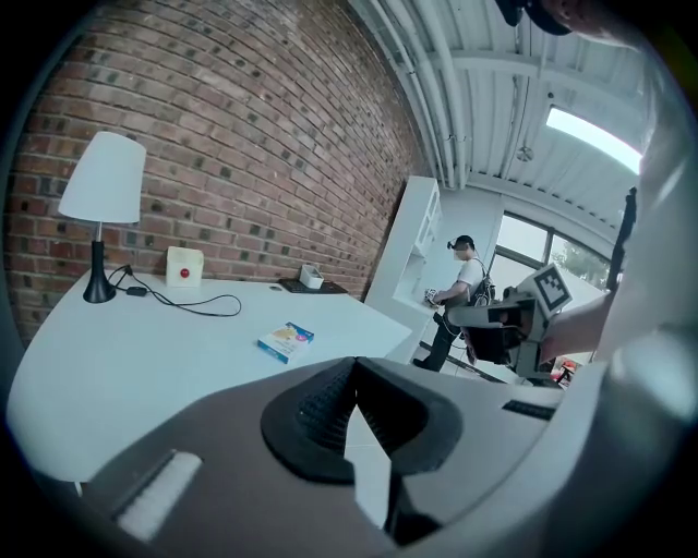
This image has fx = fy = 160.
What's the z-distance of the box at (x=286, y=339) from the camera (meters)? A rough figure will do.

Depth: 0.4 m.

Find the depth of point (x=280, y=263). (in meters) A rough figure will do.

That's 0.8 m.

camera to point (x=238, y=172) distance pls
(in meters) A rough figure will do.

It's 0.5 m away.

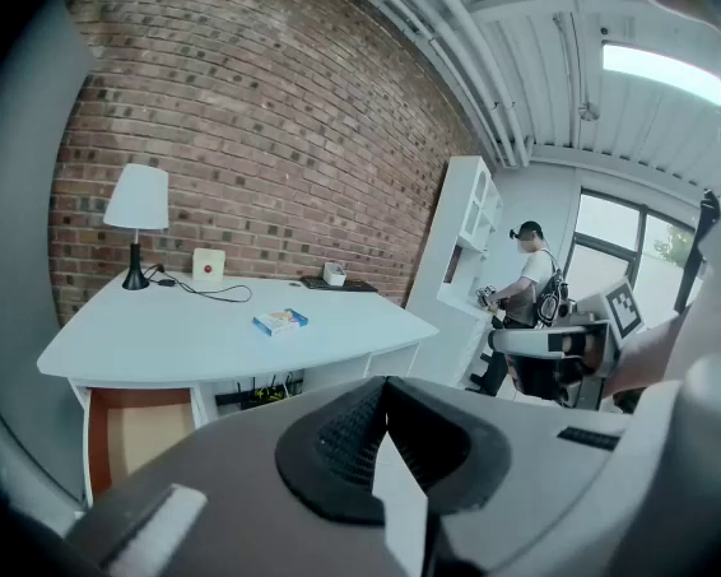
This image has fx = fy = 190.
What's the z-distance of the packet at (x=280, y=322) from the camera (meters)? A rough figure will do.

Depth: 0.5 m.

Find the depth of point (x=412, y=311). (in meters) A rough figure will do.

That's 1.6 m.

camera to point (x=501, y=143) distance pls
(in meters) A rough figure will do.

It's 1.5 m away.

